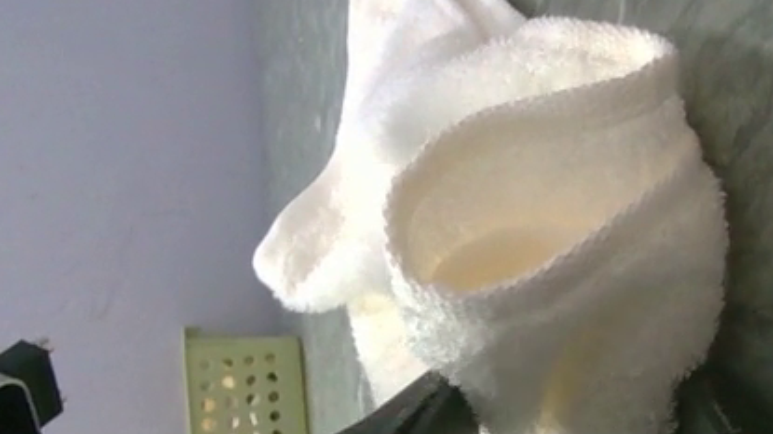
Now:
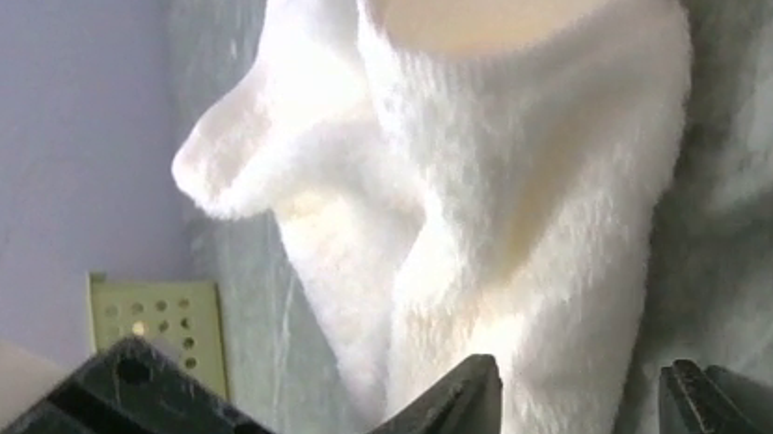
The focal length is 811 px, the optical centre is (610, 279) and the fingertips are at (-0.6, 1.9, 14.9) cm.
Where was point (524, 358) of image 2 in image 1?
out of view
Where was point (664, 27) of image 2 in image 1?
[690, 219]
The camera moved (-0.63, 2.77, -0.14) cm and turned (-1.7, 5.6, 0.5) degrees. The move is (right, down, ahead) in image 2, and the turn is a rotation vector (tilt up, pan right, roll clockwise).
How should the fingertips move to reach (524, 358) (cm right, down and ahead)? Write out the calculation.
Match in image 1: out of view, so can't triangulate
Depth ≈ 15.3 cm
Right of the camera = (x - centre x) · depth / focal length = (524 - 610) · 15.3 / 811 = -1.6 cm
Down from the camera = (y - centre y) · depth / focal length = (358 - 279) · 15.3 / 811 = 1.5 cm
From the fingertips = (right, down, depth) - fingertips = (-1.6, 1.5, 15.3) - (-0.6, 1.9, 14.9) = (-1.0, -0.4, 0.4) cm
Between the fingers? maybe
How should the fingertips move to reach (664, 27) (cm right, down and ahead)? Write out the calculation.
Match in image 1: (690, 219)
Lens distortion: small
Without the rotation = (690, 219) rotated by (1.7, -5.6, -0.5) degrees = (610, 195)
Parallax in y = 195 - 27 = 168 px
Pixels from centre = 195 - 279 = -84 px
Depth = (focal length · move down - pixels from centre · move ahead) / parallax = (811 · 2.77 - (-84) · (-0.14)) / 168 = (2246.47 - 11.76) / 168 = 2234.71 / 168 = 13.3 cm
Right of the camera = (x - centre x) · depth / focal length = (664 - 610) · 13.3 / 811 = 0.9 cm
Down from the camera = (y - centre y) · depth / focal length = (27 - 279) · 13.3 / 811 = -4.1 cm
From the fingertips = (right, down, depth) - fingertips = (0.9, -4.1, 13.3) - (-0.6, 1.9, 14.9) = (1.5, -6.0, -1.6) cm
Between the fingers? no
